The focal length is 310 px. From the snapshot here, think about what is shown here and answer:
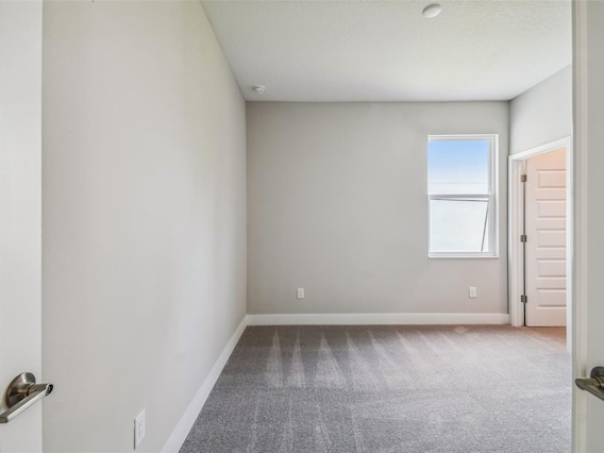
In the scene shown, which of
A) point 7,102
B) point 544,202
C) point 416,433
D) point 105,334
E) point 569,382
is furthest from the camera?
point 544,202

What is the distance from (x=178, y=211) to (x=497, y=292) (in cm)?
382

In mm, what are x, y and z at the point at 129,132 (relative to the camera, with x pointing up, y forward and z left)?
(368, 1227, 674)

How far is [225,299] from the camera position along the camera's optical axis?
9.13ft

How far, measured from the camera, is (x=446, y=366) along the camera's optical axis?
2640 millimetres

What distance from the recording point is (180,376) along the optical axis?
1714 mm

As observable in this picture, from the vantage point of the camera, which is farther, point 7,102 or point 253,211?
point 253,211

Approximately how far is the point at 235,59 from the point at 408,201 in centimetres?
247

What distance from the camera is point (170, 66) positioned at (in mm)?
1591

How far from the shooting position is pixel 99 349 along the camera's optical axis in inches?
40.9

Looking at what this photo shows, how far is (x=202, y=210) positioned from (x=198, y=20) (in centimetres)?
124

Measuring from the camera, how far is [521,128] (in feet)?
11.4

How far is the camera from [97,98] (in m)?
1.04

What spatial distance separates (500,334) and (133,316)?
369 cm

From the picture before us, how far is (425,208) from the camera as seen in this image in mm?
3759

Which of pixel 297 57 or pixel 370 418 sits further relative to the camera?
pixel 297 57

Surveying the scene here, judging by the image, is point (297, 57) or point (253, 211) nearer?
point (297, 57)

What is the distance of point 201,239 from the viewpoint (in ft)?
6.89

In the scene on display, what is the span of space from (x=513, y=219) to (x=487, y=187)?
49cm

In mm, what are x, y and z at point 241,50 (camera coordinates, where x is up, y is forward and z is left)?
(1527, 2688, 517)

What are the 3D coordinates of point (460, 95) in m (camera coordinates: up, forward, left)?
(1.54, 3.54, -1.87)

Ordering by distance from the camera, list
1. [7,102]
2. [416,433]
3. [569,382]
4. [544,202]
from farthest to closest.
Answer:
[544,202]
[569,382]
[416,433]
[7,102]

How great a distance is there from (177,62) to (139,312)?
50.9 inches
